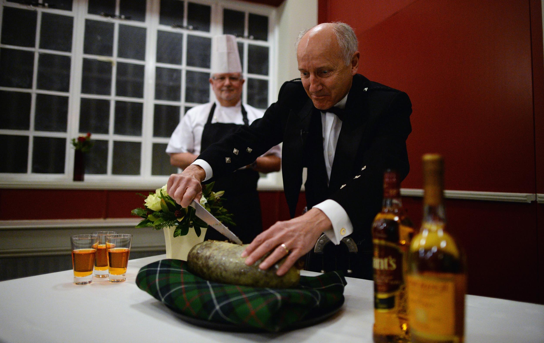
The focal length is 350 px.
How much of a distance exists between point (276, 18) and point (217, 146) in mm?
2746

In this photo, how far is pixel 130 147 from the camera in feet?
10.6

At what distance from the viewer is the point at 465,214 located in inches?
75.5

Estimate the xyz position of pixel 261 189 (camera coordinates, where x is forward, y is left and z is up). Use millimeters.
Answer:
(3283, 101, -165)

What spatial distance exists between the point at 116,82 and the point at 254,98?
1329mm

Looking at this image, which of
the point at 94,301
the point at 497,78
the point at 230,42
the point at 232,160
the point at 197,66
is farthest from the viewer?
the point at 197,66

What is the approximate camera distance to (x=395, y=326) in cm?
55

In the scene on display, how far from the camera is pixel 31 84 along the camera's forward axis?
2.96 metres

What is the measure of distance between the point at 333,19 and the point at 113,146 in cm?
236

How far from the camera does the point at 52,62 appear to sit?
302cm

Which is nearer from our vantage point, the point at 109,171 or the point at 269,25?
the point at 109,171

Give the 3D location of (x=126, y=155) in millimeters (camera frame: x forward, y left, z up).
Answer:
(3207, 1326, 149)

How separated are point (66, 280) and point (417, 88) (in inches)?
84.0

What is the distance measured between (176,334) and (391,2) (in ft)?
8.68

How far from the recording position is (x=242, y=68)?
11.8 feet

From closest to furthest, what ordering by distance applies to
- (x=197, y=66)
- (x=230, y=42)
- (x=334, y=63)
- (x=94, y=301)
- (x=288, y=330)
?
(x=288, y=330)
(x=94, y=301)
(x=334, y=63)
(x=230, y=42)
(x=197, y=66)

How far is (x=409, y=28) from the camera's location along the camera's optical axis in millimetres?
2342

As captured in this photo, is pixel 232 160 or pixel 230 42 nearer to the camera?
pixel 232 160

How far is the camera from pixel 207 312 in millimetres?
611

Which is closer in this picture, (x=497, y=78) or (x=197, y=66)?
(x=497, y=78)

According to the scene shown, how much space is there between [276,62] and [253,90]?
0.38 metres

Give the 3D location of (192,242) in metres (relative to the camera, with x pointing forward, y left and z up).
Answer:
(1.11, 0.25, -0.22)

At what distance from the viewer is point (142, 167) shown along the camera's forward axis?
128 inches
